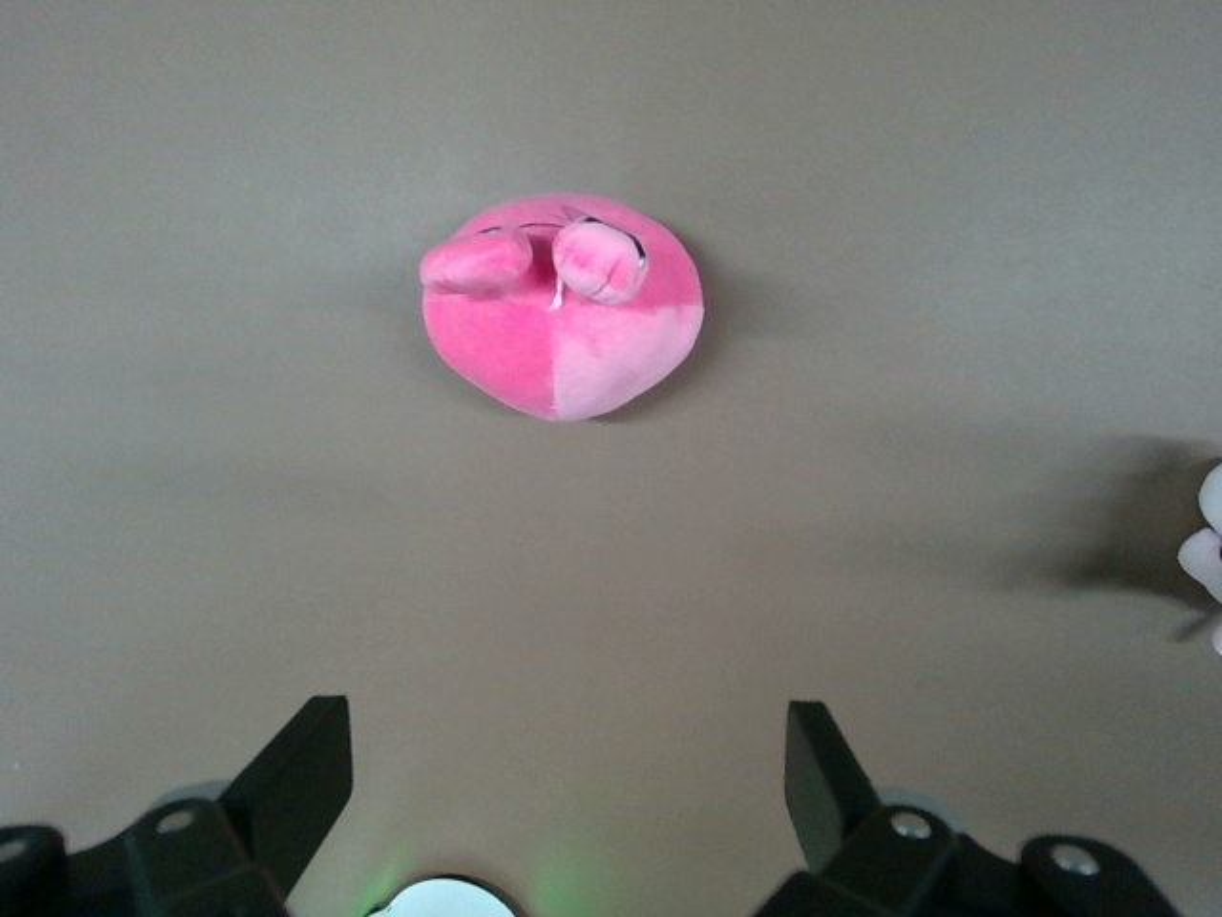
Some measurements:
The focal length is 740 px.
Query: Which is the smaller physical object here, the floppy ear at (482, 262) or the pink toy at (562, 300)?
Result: the floppy ear
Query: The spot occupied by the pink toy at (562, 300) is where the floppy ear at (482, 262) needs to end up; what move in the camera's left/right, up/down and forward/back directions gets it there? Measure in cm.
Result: right by 3.9 cm; down by 1.1 cm; forward by 3.8 cm
